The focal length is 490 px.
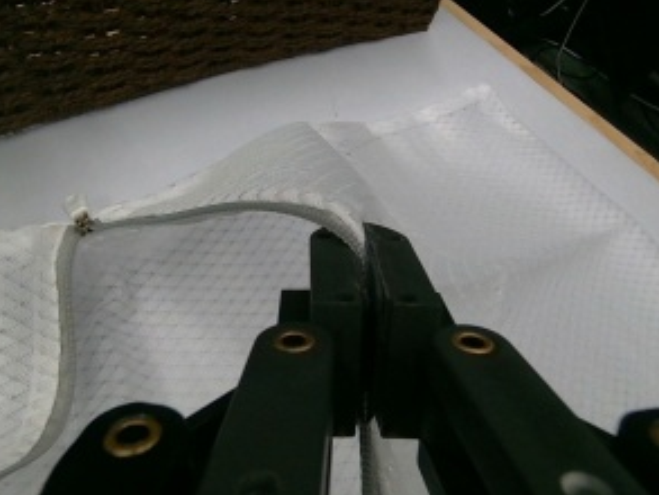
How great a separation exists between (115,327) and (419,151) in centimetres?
20.2

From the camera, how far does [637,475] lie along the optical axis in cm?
5.5

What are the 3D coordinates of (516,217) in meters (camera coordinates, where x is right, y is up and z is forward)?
(0.110, 0.018, 0.293)

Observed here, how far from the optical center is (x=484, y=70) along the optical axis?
1.246ft

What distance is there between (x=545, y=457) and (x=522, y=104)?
1.174 ft

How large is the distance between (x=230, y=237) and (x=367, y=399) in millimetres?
170

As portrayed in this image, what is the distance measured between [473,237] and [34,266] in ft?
0.710

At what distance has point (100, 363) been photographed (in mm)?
196

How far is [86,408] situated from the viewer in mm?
186

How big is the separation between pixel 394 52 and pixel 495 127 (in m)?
0.096

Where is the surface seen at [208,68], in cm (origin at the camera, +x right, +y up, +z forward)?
(-7.6, 11.1, 30.0)

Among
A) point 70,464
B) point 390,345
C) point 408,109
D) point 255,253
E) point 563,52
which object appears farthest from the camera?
point 563,52

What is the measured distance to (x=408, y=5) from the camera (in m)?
0.361

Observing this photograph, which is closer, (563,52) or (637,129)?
(637,129)

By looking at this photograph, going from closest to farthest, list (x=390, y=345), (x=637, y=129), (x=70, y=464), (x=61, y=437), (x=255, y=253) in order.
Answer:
1. (x=70, y=464)
2. (x=390, y=345)
3. (x=61, y=437)
4. (x=255, y=253)
5. (x=637, y=129)

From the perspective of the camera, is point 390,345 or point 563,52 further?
point 563,52

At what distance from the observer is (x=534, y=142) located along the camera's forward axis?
33.7 cm

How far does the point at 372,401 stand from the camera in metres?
0.082

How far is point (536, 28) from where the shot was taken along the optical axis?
5.491 ft

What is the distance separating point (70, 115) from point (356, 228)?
0.751ft

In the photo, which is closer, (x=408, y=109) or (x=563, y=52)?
(x=408, y=109)

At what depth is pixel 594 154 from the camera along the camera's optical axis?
1.135 feet

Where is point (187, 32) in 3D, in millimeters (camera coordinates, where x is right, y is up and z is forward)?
(-80, 121, 272)
